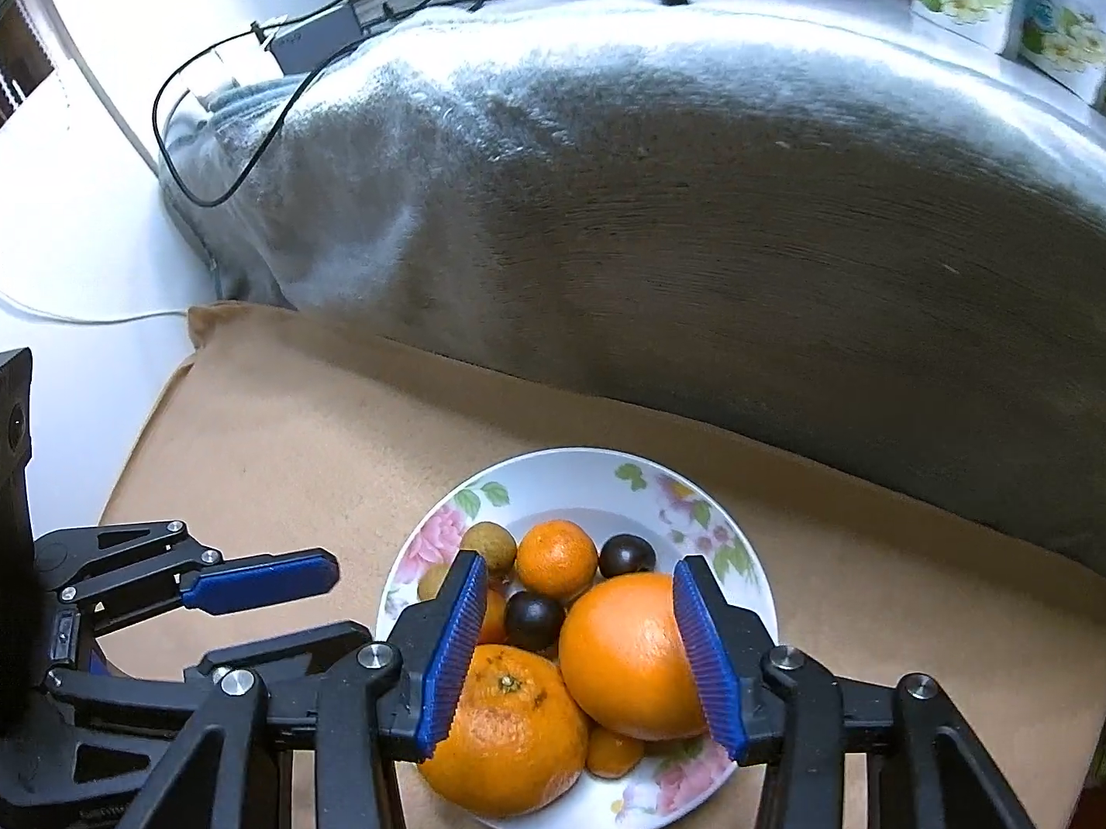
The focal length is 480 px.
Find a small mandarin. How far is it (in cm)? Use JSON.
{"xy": [556, 560], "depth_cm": 20.1}
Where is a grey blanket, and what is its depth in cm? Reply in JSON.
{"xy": [728, 226], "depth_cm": 12.3}
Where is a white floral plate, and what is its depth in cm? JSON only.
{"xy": [635, 489], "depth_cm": 21.6}
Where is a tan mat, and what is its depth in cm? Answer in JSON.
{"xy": [278, 451], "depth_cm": 31.0}
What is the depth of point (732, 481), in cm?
22.1
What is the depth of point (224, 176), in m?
0.20
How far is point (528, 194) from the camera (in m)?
0.14
